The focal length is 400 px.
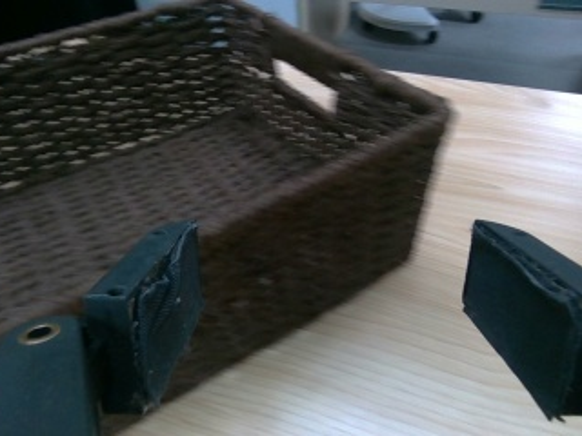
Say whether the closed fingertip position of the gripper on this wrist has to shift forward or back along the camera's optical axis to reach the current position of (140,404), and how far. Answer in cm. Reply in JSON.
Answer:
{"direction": "back", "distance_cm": 4.4}

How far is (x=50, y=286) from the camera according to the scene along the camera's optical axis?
280 mm

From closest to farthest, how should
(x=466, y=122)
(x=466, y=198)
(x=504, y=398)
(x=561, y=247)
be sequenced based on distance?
1. (x=504, y=398)
2. (x=561, y=247)
3. (x=466, y=198)
4. (x=466, y=122)

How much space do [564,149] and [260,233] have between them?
324 mm

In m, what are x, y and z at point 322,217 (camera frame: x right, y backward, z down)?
(0.016, -0.199, 0.000)

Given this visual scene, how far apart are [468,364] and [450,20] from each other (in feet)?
7.11

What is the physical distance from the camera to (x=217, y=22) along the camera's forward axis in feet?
1.17

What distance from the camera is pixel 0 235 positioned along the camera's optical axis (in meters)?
0.31

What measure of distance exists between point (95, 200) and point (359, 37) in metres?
1.86

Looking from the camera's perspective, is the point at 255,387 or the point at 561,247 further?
the point at 561,247

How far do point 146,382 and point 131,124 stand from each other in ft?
1.12

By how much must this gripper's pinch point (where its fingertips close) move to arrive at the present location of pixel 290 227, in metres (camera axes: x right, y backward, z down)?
(-0.012, -0.079, -0.002)

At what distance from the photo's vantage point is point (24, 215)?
0.33m

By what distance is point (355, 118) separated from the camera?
282 mm

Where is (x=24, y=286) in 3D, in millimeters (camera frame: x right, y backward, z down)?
(-188, -281, 48)

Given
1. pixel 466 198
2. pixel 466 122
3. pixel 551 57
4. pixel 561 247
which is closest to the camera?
pixel 561 247

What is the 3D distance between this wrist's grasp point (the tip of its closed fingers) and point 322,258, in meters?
0.11

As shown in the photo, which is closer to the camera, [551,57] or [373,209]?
[373,209]

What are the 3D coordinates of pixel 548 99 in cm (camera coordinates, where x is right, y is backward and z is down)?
(27.4, -41.1, -12.7)

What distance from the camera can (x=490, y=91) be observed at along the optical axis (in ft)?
1.40

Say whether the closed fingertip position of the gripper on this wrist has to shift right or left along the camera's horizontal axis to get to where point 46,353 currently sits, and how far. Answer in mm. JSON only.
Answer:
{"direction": "left", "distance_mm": 47}

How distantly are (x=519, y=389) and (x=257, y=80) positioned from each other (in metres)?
0.32

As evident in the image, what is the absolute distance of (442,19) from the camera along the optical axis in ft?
6.51

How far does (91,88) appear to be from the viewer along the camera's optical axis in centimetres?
33.2

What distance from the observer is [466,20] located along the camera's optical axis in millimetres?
1956

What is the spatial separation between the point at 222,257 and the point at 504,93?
0.39m

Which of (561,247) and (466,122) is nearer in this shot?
(561,247)
